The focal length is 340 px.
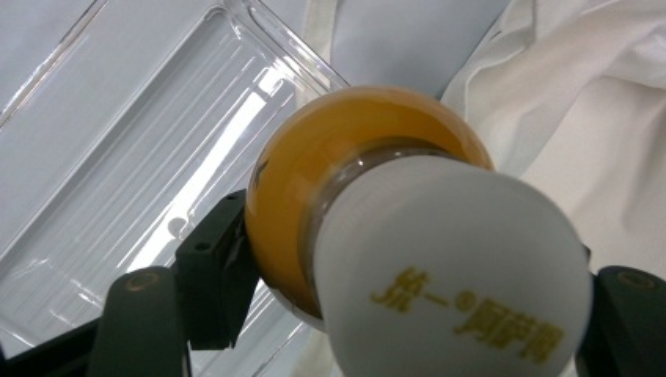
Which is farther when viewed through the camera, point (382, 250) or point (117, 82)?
point (117, 82)

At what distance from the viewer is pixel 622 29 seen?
16.5cm

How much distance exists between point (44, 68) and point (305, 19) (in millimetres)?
159

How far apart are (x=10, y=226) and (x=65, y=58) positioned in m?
0.112

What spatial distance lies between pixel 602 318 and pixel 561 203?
225mm

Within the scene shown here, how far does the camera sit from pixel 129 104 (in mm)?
212

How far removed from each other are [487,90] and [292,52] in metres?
0.119

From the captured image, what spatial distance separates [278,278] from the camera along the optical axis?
0.267 ft

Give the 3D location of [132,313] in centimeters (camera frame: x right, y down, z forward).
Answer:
(-3.6, 2.2, 6.1)

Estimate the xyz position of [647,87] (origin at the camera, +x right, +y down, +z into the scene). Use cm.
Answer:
(22.6, -7.3, 24.3)

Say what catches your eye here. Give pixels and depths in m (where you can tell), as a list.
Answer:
- clear plastic tray (118, 157)
- small bottle (369, 236): 0.049 m

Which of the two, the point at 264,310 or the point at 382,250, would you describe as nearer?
the point at 382,250

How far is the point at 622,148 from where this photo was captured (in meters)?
0.250

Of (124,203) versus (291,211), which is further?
(124,203)

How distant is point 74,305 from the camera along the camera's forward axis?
0.229m

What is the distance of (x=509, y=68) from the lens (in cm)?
17.5

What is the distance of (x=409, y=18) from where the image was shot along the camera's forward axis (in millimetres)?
224

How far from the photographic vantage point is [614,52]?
16.5 centimetres
